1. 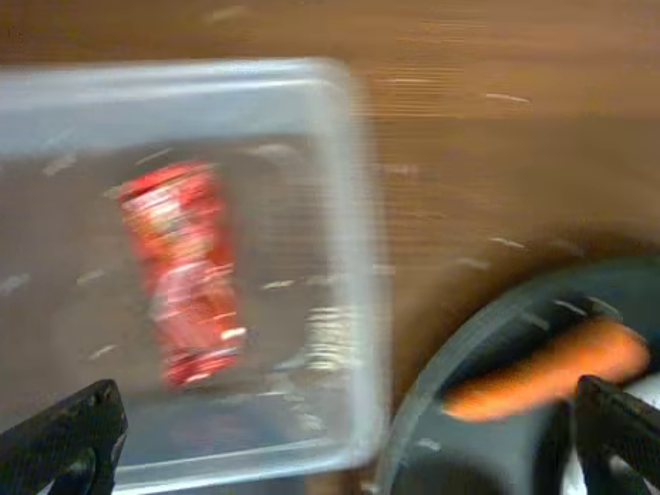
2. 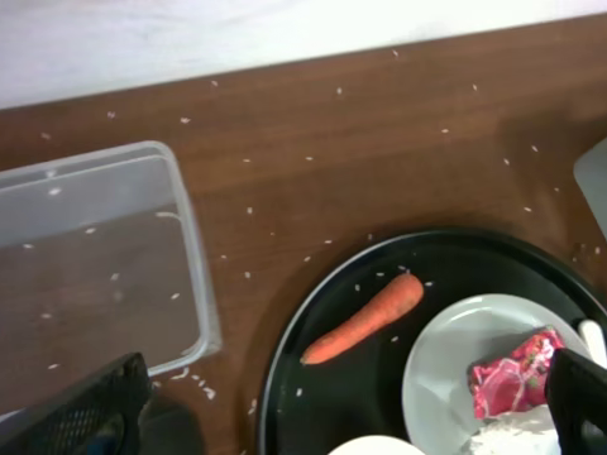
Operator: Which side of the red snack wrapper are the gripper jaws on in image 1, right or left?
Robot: right
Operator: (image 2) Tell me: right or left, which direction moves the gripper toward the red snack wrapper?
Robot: right
